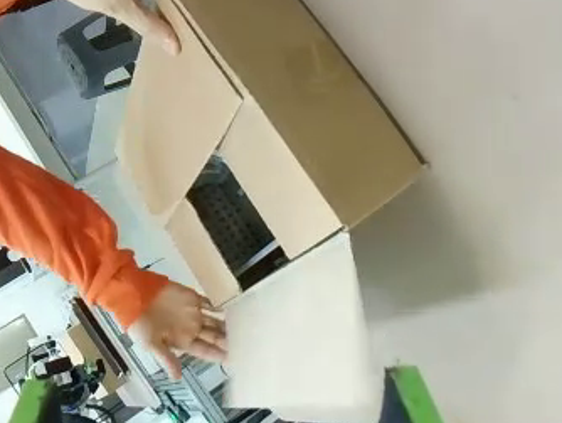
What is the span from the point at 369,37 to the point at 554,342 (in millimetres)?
294

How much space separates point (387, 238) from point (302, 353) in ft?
0.45

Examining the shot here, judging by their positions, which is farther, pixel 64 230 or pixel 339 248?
pixel 64 230

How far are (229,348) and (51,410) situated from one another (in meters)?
0.63

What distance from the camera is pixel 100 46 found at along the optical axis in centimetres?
234.2

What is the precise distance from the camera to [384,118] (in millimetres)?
491

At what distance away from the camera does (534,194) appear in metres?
0.42

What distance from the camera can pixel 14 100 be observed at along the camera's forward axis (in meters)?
1.76

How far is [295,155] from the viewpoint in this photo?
0.44 m

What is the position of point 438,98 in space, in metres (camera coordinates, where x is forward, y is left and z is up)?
(0.448, -0.121, 0.085)

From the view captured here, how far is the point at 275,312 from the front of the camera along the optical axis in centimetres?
60.6

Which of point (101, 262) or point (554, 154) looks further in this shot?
point (101, 262)

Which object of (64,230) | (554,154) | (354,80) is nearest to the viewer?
(554,154)

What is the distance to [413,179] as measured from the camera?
0.48m

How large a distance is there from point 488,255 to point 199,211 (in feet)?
1.05

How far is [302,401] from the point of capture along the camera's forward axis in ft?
1.92

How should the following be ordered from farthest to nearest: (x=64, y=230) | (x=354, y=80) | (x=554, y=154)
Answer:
(x=64, y=230)
(x=354, y=80)
(x=554, y=154)

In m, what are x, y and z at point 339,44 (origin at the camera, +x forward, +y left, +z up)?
(0.498, -0.051, 0.139)

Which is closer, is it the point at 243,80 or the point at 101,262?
the point at 243,80

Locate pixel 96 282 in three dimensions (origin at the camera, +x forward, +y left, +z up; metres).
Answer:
(0.713, 0.223, -0.086)

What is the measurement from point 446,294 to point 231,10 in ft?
1.05

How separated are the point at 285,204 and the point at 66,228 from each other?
1.099 ft

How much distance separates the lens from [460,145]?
0.45 m
